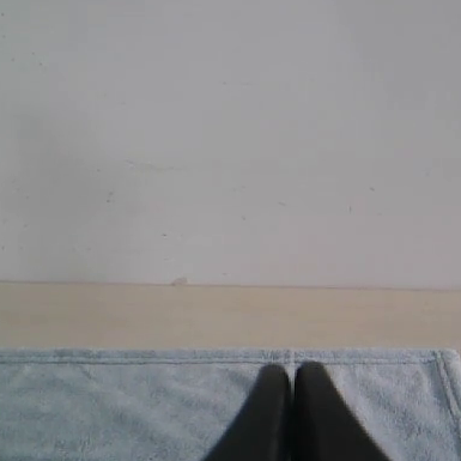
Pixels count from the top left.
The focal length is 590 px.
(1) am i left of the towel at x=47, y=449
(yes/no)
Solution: No.
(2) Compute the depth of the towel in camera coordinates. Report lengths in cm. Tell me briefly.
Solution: 44.0 cm from the camera.
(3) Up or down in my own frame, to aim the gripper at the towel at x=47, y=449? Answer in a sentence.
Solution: You'd move down.
